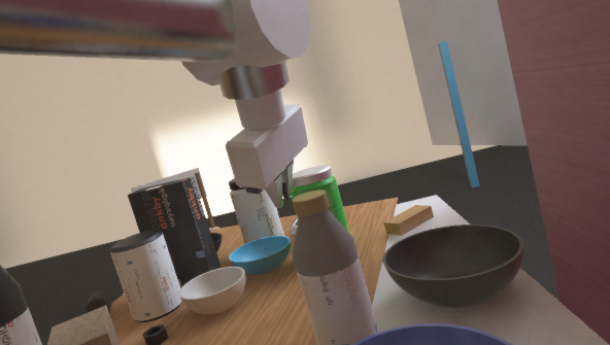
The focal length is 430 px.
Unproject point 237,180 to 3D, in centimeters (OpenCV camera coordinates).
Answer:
(-8.2, 1.0, 50.6)

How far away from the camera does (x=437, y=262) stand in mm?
505

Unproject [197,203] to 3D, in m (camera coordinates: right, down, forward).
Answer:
(-0.168, 0.048, 0.650)

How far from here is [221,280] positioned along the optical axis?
1.964 ft

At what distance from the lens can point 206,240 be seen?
0.653 metres

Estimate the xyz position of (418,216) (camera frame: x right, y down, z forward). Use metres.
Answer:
(0.173, 0.068, 0.673)

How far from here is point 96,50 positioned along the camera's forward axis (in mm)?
323

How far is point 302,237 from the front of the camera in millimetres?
362

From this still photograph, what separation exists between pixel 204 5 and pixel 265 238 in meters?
0.420

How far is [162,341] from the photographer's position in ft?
1.652

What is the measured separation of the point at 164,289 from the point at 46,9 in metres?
0.405

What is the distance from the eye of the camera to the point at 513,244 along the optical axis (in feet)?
1.473

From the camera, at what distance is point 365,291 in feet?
1.223

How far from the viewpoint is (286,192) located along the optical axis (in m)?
0.572
